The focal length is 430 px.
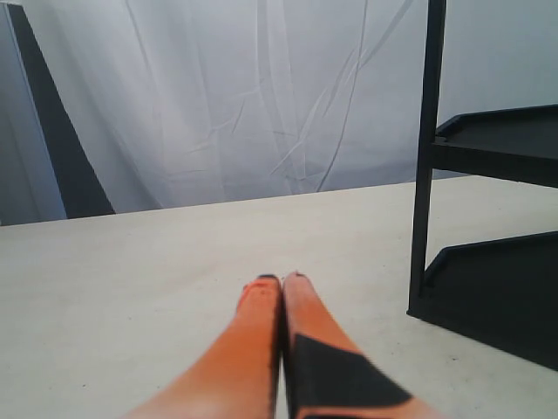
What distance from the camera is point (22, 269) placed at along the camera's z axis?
56.6cm

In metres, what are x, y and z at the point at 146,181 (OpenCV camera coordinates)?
(-0.245, -0.017, 0.801)

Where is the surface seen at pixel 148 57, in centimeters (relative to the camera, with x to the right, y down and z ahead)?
(-21.2, -21.9, 71.2)

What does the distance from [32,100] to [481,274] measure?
0.742 m

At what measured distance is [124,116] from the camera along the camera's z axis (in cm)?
75.0

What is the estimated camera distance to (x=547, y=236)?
52.9cm

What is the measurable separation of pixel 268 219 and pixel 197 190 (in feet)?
0.707

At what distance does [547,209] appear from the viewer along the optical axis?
24.24 inches

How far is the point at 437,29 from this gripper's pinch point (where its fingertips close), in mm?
277

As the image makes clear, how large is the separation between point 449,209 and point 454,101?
0.769 feet

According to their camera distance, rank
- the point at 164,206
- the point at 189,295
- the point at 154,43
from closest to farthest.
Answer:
the point at 189,295 < the point at 154,43 < the point at 164,206

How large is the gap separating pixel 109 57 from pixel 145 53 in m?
0.058

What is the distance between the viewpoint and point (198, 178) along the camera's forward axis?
2.633 ft

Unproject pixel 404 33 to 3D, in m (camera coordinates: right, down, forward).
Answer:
(0.211, -0.259, 0.715)

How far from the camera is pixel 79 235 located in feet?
2.127

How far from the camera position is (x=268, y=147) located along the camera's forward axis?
0.786 m

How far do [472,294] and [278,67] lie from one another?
470mm

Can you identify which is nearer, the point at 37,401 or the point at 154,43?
the point at 37,401

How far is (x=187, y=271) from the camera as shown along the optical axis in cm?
53.1

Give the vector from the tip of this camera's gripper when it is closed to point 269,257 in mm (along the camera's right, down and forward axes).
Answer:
(-11, 55, 428)

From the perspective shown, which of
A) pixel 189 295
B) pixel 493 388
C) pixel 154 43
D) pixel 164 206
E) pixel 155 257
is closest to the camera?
pixel 493 388

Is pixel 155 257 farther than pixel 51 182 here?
No

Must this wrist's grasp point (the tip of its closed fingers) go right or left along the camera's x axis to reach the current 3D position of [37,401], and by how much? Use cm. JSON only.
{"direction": "left", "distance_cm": 20.3}

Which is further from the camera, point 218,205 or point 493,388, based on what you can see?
point 218,205

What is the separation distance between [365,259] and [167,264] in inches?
9.82

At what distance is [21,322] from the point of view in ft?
1.514

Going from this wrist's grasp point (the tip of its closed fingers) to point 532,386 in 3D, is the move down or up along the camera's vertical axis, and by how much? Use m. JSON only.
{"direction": "down", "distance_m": 0.125}
